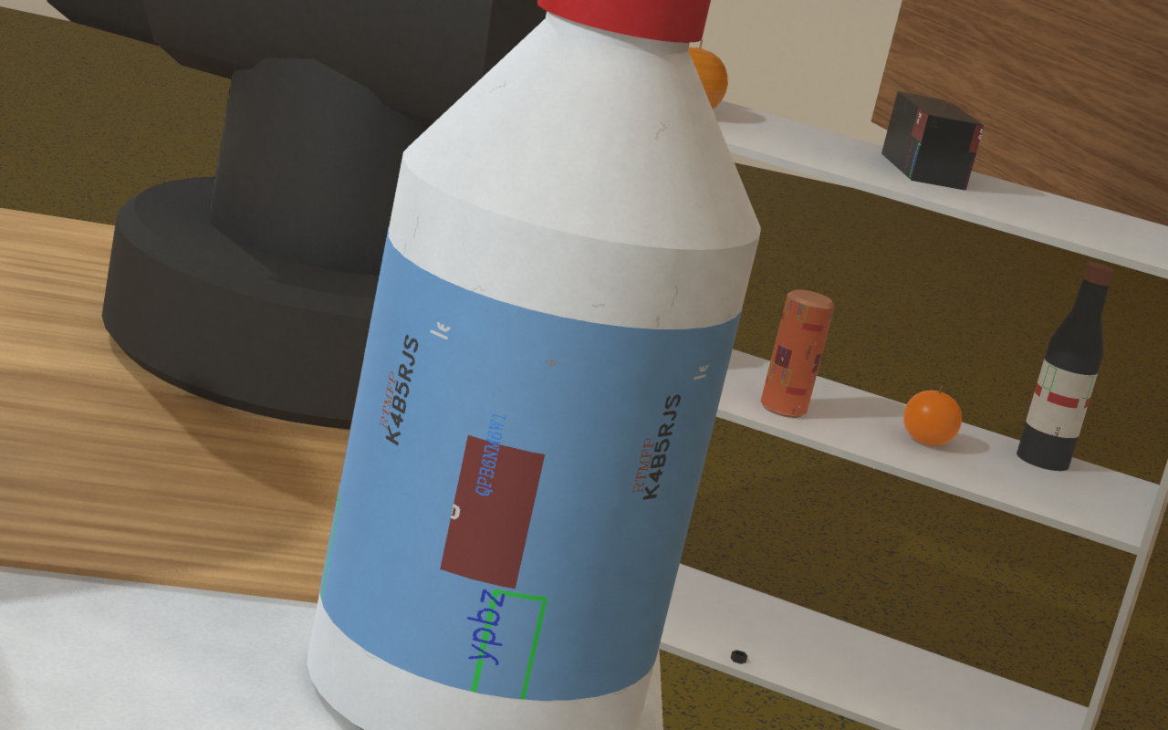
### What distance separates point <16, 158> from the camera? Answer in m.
Estimated at 3.75 m.

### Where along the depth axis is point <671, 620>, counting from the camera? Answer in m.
The depth is 2.45 m.

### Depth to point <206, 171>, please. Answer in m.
3.94 m from the camera.

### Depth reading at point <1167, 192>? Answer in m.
Around 4.87 m.

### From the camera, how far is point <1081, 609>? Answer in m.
Approximately 2.78 m.

